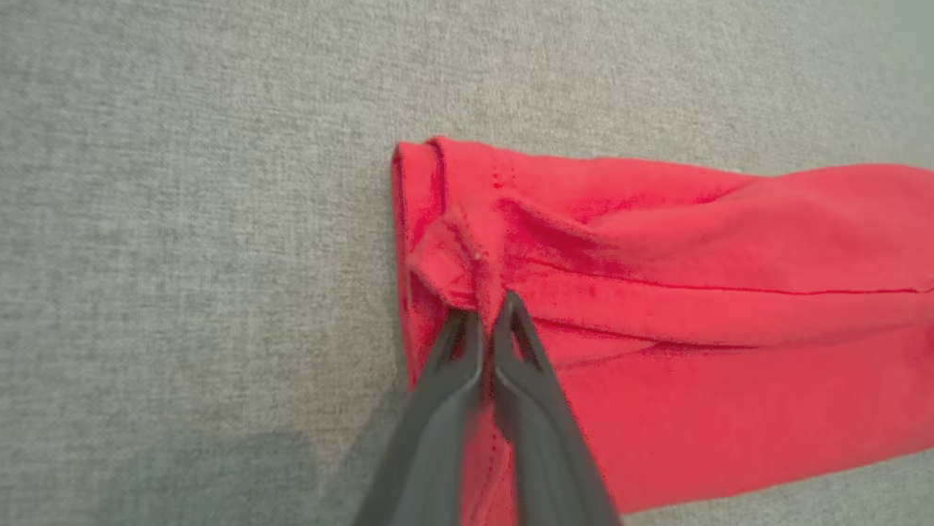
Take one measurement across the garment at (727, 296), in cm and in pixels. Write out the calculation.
Actual size ≈ 10.4 cm
Endpoints: (716, 496), (735, 173)
Size in pixels = √((735 − 716)² + (496 − 173)²) = 324 px
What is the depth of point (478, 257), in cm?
9.8
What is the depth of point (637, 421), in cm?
13.1
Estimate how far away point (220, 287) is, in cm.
10.2
